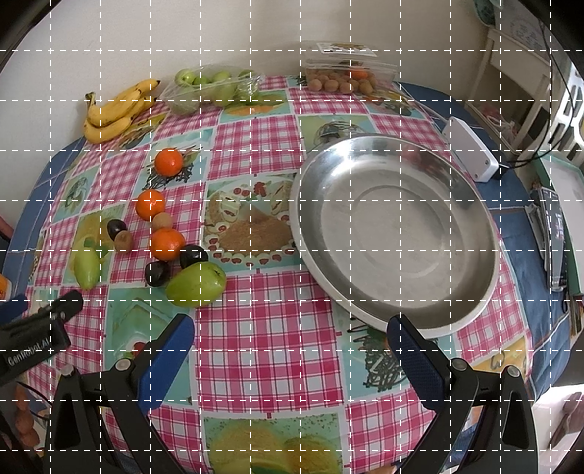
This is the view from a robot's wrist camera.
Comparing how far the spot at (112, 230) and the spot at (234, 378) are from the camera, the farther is the spot at (112, 230).
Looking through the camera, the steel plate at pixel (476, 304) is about 15cm away.
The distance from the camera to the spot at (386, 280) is 19cm.
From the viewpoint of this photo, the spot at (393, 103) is 35cm away.
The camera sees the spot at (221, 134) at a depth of 30cm.
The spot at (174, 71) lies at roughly 36cm from the camera.
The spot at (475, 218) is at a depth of 20cm.
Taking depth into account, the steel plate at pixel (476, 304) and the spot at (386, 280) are 9cm apart.
